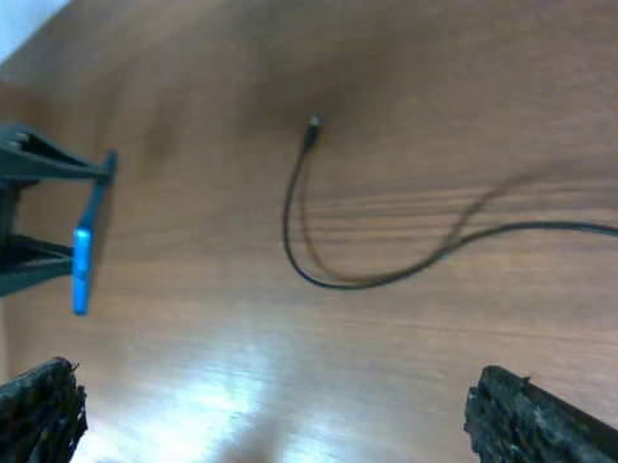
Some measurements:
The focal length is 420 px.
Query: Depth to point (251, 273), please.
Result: 43.0cm, roughly.
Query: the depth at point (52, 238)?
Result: 69.2cm, roughly.
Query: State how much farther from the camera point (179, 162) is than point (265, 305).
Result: 7.2cm behind.
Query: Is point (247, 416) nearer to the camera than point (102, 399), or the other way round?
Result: Going with point (247, 416).
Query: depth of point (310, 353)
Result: The depth is 38.9cm.
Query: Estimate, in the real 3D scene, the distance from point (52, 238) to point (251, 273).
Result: ~46.8cm
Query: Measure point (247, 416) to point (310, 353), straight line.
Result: It's about 11.6cm.
